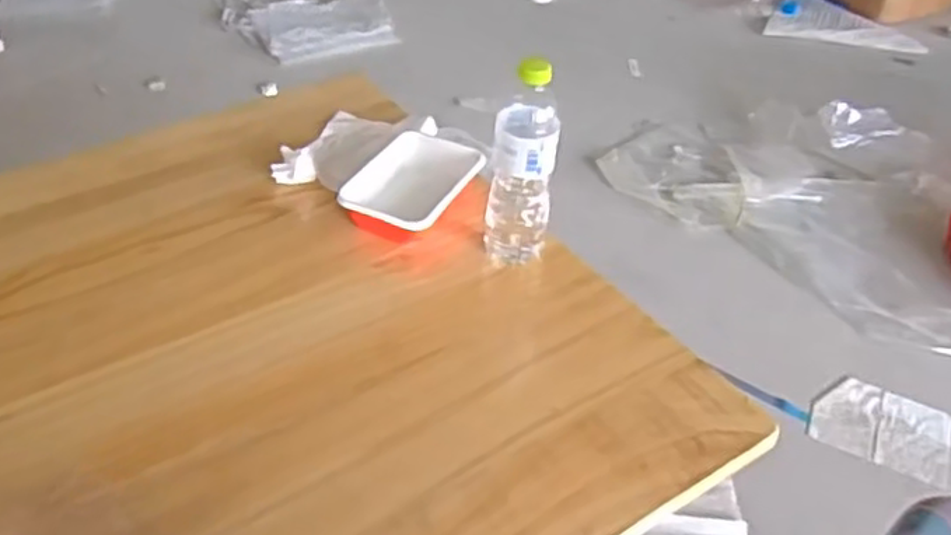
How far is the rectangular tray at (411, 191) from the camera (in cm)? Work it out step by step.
Edge pixels: (362, 228), (455, 141)
True size ≈ 14.7 cm
Apparent size = √((455 - 362)² + (228 - 141)²) = 127 px
Focal length ≈ 850 px
Distance from the camera = focal length × true size / apparent size = 850 × 14.7 / 127 = 98.4 cm
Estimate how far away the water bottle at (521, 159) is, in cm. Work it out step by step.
Edge pixels: (533, 57), (514, 263)
True size ≈ 21.0 cm
Apparent size = √((533 - 514)² + (263 - 57)²) = 207 px
Distance from the camera = focal length × true size / apparent size = 850 × 21.0 / 207 = 86.2 cm
